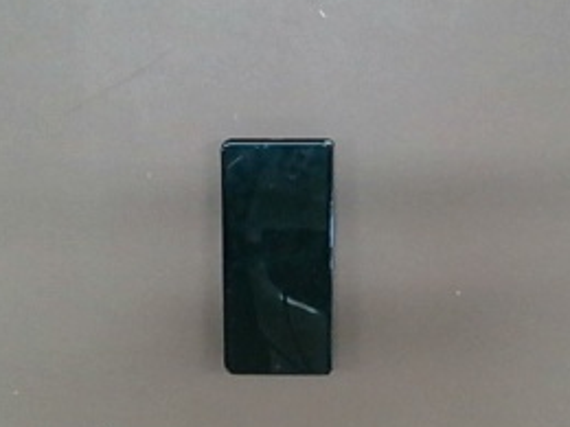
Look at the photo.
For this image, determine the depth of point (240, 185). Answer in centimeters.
54.1 cm.
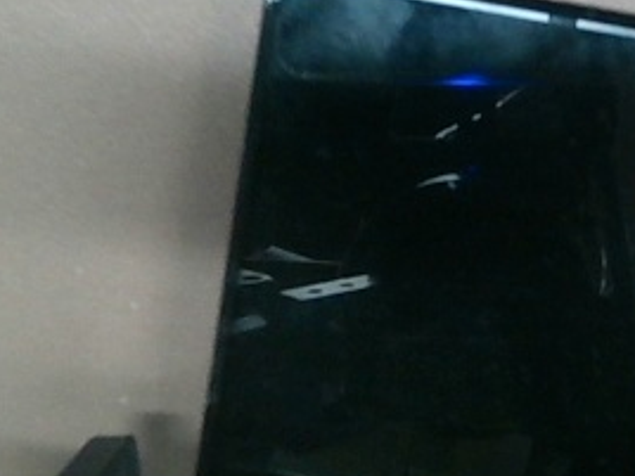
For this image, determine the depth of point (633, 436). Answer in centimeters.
14.2 cm.
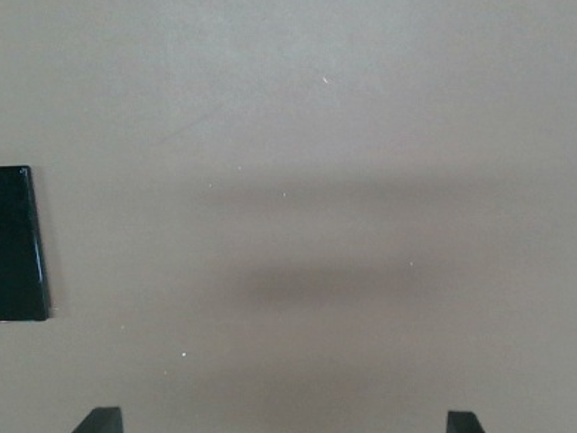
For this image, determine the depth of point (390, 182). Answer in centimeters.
54.2 cm.
